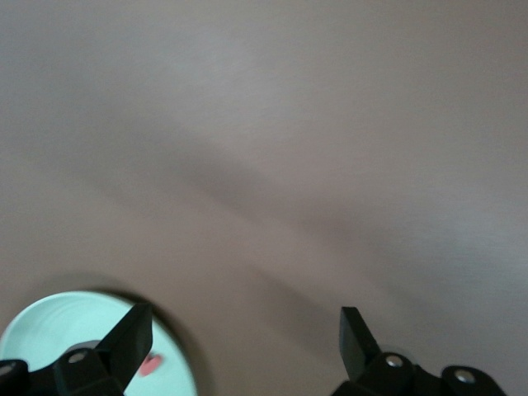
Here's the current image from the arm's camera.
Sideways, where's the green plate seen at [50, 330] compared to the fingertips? For the fingers to line up with the green plate seen at [50, 330], the hand should shift 20 centimetres left.
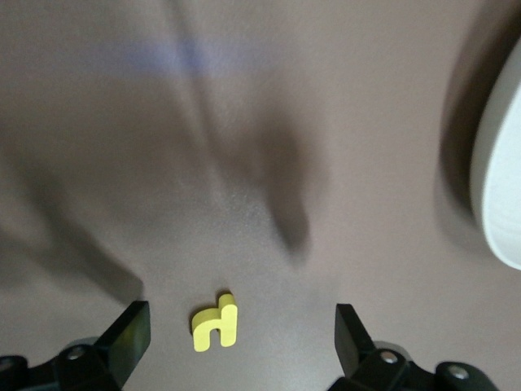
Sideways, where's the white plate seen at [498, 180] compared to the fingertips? For the fingers to line up with the white plate seen at [498, 180], the hand should shift 14 centimetres right.
